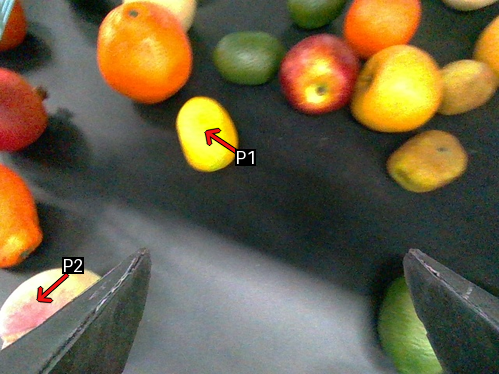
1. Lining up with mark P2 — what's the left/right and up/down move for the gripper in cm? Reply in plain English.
Move the gripper 16.0 cm left and 10.9 cm down.
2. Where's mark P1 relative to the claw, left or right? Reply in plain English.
From what I can see, left.
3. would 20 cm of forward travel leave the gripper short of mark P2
No.
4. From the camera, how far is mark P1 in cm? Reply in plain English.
Its depth is about 30.1 cm.
